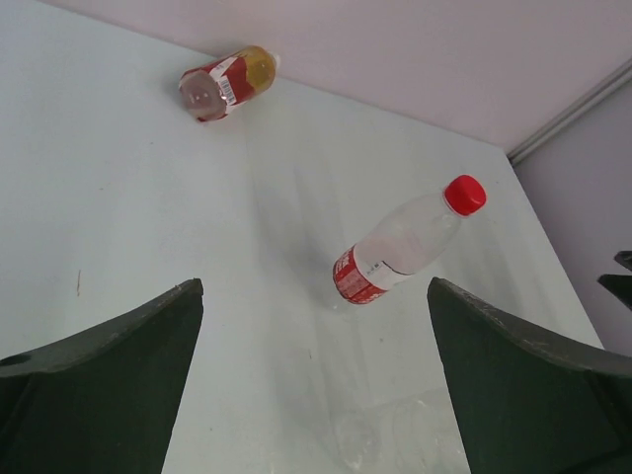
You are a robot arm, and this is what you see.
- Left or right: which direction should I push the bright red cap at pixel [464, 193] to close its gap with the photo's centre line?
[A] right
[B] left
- B
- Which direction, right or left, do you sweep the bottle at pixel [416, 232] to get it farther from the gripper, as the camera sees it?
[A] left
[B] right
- B
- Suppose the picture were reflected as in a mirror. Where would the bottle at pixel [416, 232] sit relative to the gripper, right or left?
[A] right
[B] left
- B
